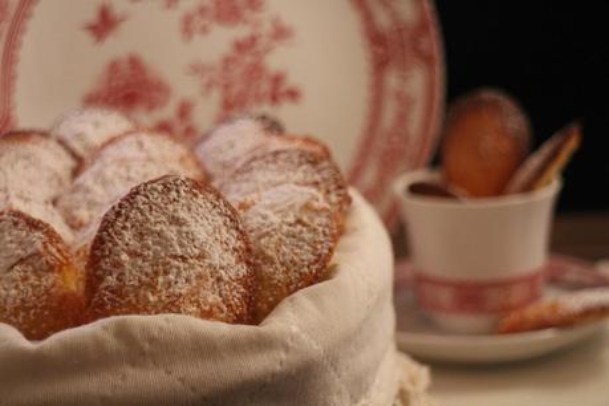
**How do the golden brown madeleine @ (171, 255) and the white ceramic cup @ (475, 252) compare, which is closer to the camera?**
golden brown madeleine

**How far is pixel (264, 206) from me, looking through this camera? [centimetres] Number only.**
49.0

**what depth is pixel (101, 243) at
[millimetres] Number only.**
457

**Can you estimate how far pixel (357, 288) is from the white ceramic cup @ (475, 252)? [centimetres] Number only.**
19.7

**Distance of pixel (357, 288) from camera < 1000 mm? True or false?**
true

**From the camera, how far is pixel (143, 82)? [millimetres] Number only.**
626

